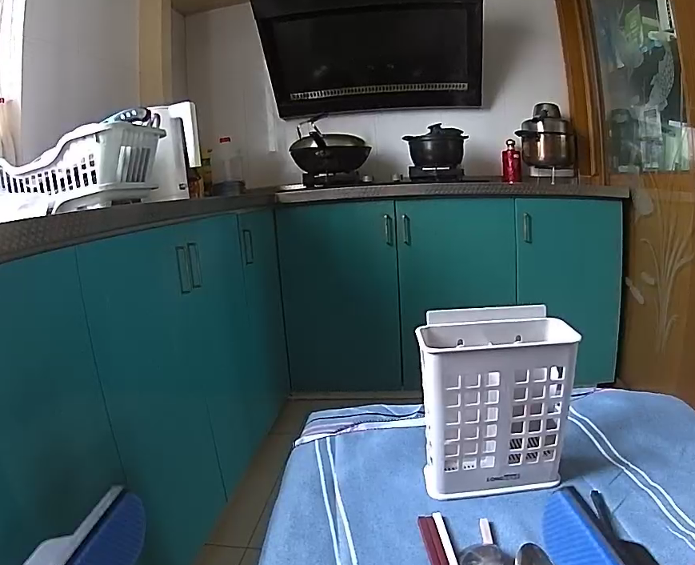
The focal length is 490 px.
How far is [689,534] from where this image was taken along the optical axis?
1.043 ft

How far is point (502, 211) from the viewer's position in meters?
1.64

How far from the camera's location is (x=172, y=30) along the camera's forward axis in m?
1.93

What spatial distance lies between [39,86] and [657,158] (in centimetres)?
194.1

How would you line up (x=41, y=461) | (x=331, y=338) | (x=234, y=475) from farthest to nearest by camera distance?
(x=331, y=338)
(x=234, y=475)
(x=41, y=461)

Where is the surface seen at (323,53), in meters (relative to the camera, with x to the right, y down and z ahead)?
(-0.096, -0.960, 1.893)

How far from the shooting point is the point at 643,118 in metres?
1.42

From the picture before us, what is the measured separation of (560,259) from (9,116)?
184.3 centimetres

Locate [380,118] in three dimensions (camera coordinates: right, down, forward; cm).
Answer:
(14.4, -73.4, 210.1)

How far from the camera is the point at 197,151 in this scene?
116.3cm

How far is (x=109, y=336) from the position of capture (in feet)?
2.38

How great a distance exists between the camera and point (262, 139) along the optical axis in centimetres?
217.3

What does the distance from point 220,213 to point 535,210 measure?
106.1cm

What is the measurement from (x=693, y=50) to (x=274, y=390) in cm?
169.6

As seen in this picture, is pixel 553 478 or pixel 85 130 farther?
pixel 85 130

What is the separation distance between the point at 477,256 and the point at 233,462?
1.06m

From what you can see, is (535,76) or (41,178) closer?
(41,178)

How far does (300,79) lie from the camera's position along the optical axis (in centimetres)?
198.4

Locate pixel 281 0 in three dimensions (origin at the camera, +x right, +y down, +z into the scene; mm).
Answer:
(-251, -1129, 1711)

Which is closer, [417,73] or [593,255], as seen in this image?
[593,255]

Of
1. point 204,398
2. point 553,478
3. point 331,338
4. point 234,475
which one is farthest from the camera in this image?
point 331,338

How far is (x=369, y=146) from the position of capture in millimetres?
1919

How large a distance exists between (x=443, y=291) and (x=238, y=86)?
4.410 ft
